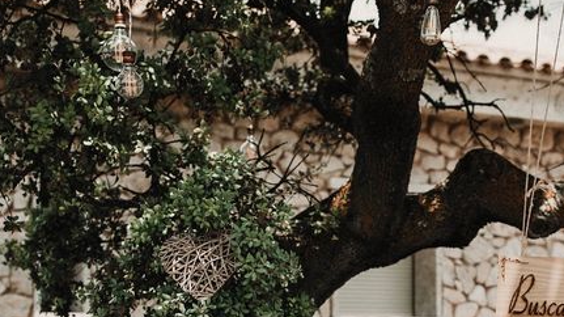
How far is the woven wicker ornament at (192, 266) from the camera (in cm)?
582.8
